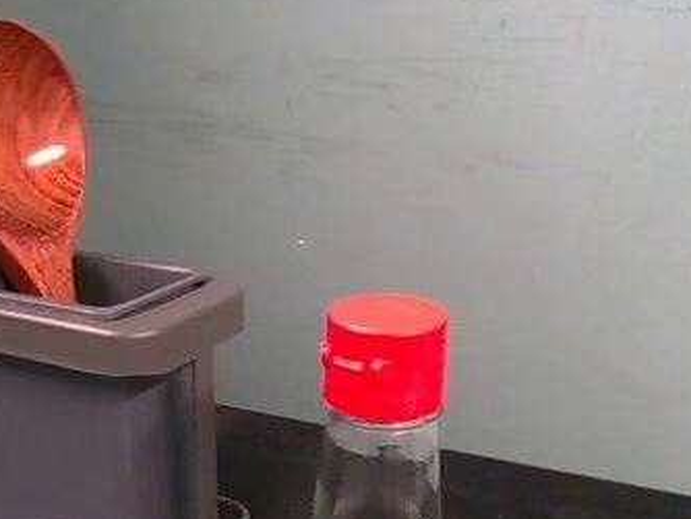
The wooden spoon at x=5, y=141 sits 262 mm from the camera.
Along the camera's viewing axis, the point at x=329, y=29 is 780 mm out.
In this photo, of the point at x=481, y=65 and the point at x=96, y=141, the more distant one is the point at x=96, y=141.
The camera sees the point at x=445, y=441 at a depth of 843 mm.
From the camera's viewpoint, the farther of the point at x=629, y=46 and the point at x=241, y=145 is the point at x=241, y=145.
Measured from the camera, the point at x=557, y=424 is 799 mm away.
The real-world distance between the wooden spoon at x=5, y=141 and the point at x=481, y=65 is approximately 549 mm.
